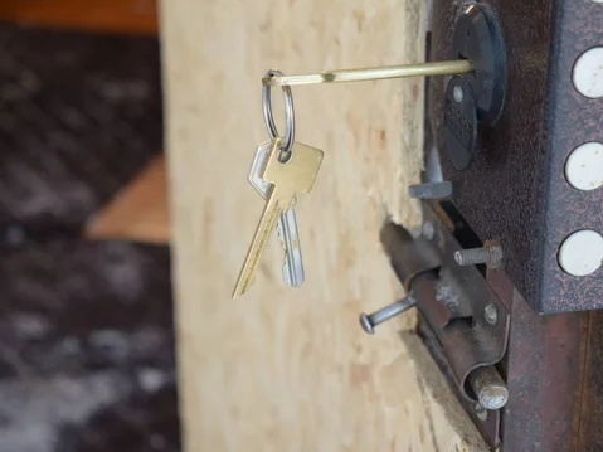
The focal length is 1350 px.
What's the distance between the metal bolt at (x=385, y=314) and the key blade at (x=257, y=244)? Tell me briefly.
About 8.9 centimeters.
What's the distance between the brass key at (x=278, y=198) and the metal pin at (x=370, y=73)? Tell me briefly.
About 5.4 centimeters.
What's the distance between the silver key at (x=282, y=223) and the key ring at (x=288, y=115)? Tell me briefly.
About 3.9 centimeters.
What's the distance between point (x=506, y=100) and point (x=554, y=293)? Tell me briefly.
About 6.1 centimeters.
